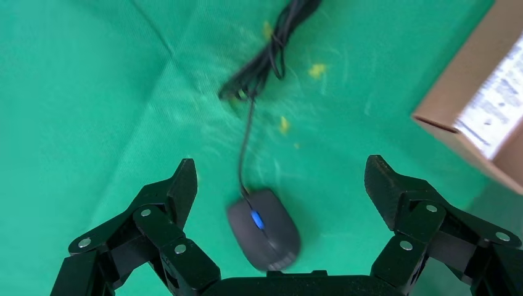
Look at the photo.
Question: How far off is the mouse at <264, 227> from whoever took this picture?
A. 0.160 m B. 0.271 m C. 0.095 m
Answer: B

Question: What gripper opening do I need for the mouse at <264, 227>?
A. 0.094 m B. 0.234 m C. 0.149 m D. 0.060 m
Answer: D

